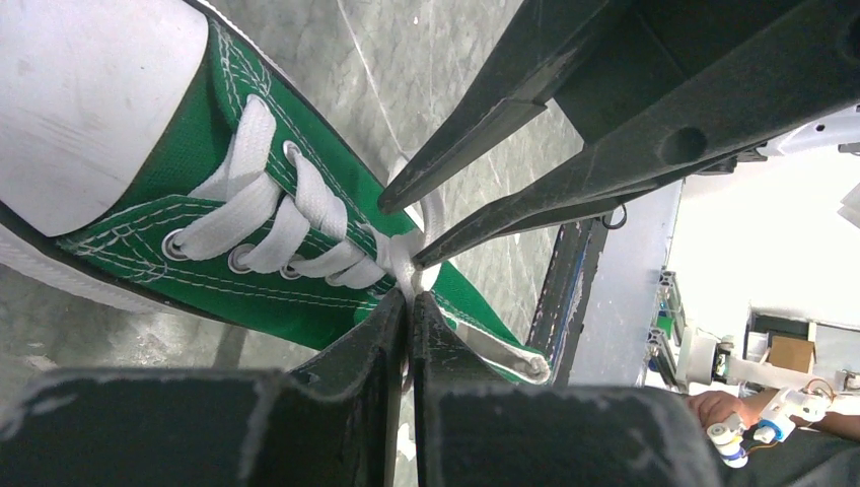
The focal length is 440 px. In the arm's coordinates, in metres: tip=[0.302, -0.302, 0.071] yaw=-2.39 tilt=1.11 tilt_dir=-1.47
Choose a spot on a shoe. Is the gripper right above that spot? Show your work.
Shoe: at (189, 193)
Where the gripper would land: (294, 275)
Gap right in the picture ~ -0.060 m
Gap up in the picture ~ 0.034 m
Picture right, in the arm's axes = (cos(yaw), sin(yaw)) = (cos(-2.39), sin(-2.39)) = (-0.731, -0.683)
Picture up, in the arm's axes = (-sin(yaw), cos(yaw)) = (0.683, -0.731)
Move = gap right * picture right + gap up * picture up = -0.060 * (-0.731, -0.683) + 0.034 * (0.683, -0.731) = (0.067, 0.016) m
New position = tip + move = (0.302, -0.302) + (0.067, 0.016) = (0.369, -0.286) m
Distance to move = sqrt(0.067**2 + 0.016**2) = 0.069 m
Lined up (within 0.02 m)? 0.069 >= 0.02, so no
